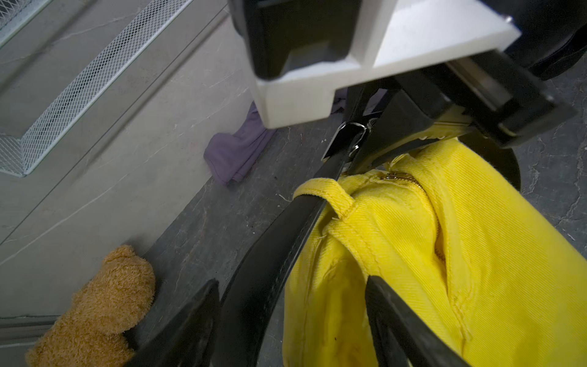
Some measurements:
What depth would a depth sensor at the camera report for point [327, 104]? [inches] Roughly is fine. 3in
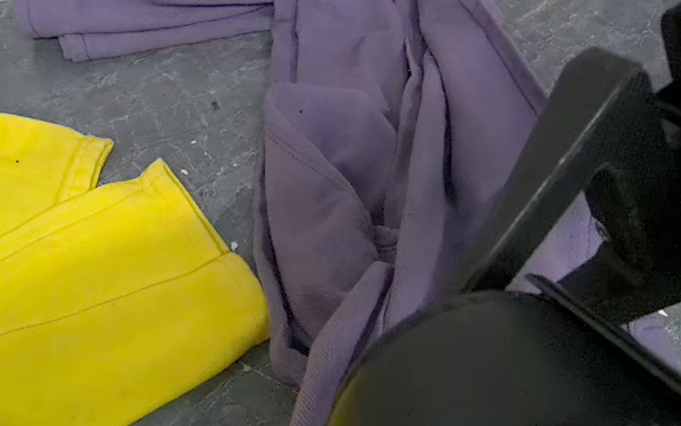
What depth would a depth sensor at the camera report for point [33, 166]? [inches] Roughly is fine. 15in
